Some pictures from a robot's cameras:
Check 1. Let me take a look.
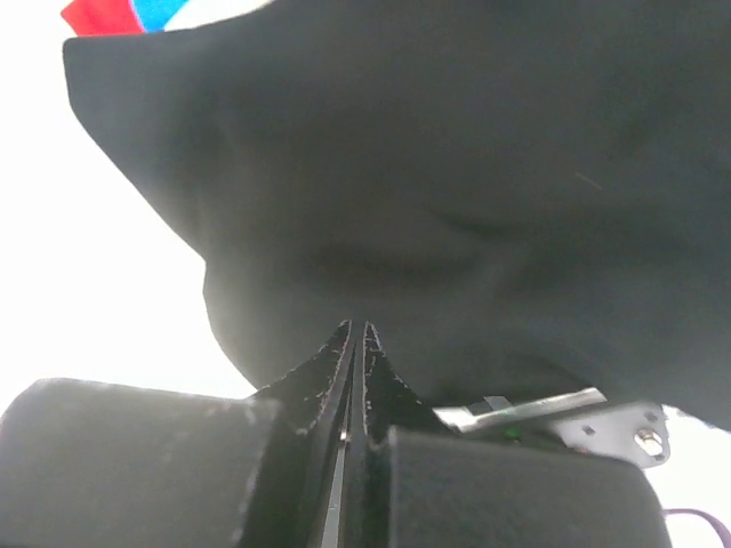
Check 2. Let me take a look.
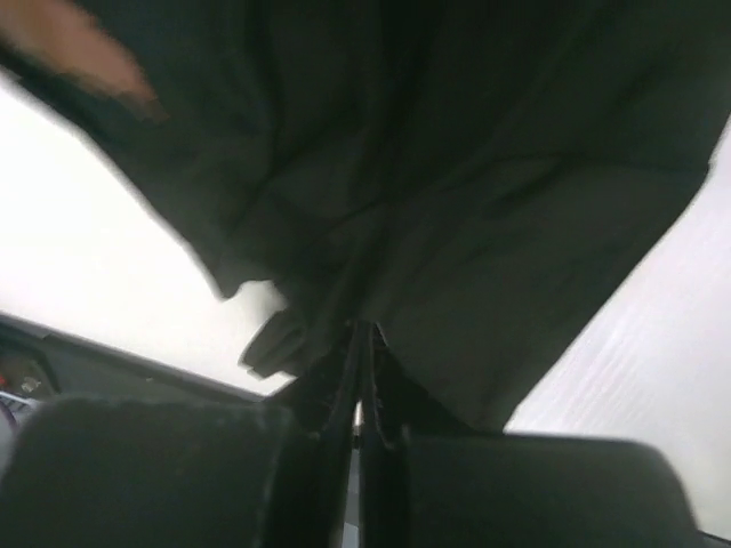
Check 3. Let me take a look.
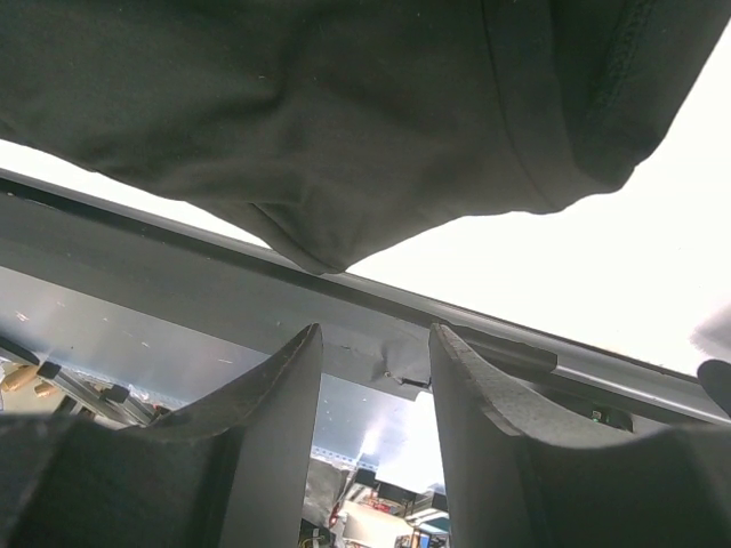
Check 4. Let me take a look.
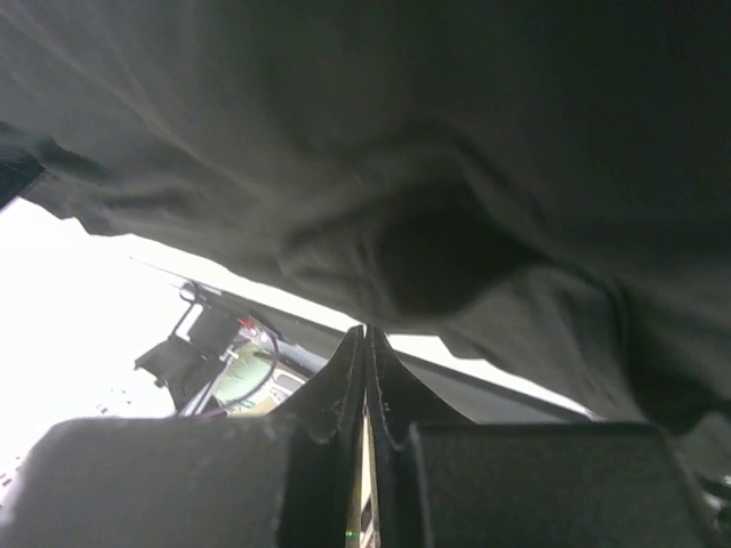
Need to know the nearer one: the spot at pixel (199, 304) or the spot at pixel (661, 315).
the spot at pixel (661, 315)
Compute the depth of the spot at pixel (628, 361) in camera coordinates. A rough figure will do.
approximately 13 centimeters
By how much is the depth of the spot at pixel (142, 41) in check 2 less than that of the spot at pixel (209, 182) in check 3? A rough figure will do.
4 centimeters
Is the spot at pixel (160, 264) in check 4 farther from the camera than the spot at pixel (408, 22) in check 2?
yep
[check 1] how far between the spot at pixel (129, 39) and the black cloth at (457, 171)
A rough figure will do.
approximately 16 centimeters
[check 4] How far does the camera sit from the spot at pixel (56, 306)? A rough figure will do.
approximately 76 centimeters
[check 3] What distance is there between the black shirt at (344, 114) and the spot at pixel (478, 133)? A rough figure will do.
approximately 5 centimeters
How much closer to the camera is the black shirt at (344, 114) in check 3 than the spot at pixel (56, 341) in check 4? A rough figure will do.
61 centimeters
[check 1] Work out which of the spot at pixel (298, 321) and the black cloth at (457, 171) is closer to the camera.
the black cloth at (457, 171)
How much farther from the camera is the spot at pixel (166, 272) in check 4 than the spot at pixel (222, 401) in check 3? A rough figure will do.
64 centimeters
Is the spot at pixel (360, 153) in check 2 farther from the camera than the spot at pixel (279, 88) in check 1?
nope
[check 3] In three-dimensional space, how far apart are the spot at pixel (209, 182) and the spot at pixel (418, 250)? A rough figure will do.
approximately 10 centimeters
